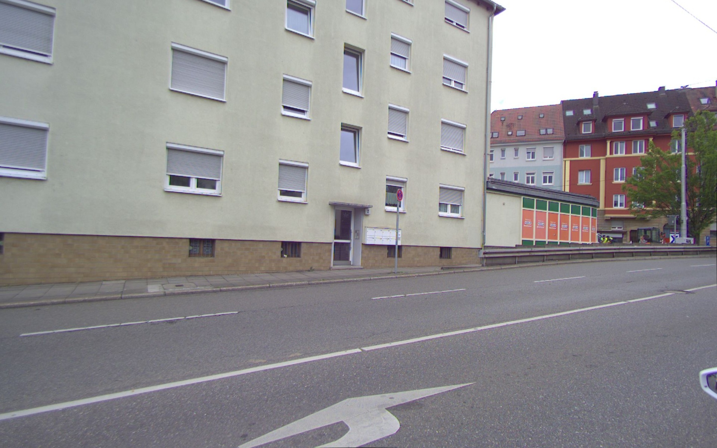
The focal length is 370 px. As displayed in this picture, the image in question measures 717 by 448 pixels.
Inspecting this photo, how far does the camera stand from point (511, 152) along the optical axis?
5313 centimetres

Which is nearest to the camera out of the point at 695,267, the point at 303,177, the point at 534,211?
the point at 303,177

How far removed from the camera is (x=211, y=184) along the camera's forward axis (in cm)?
1191

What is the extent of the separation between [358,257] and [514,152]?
151 ft

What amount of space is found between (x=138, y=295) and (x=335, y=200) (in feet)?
22.7

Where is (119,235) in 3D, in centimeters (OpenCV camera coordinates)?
(-680, 23, 1034)

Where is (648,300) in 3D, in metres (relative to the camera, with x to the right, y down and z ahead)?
(6.17, 1.52, 7.90)

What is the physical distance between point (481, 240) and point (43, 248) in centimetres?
1658

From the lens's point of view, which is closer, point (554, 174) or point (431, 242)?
point (431, 242)

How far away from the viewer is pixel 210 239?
1181 cm

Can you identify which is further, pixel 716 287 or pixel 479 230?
pixel 479 230

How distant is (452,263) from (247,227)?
913 centimetres

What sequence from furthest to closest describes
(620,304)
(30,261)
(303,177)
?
(303,177) > (30,261) > (620,304)

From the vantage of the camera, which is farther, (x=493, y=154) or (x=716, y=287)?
(x=493, y=154)

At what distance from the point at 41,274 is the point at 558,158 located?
55.2 m

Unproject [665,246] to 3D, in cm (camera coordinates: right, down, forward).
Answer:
(1997, 124, 2412)

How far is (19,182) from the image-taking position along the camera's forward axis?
9.21m

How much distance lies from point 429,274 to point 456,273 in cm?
92

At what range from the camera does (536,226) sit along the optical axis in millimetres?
20568

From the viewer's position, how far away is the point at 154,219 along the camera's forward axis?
10.7m

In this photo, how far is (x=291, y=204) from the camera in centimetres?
1298

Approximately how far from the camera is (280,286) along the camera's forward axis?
32.4 ft

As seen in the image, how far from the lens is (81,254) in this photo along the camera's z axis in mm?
9882
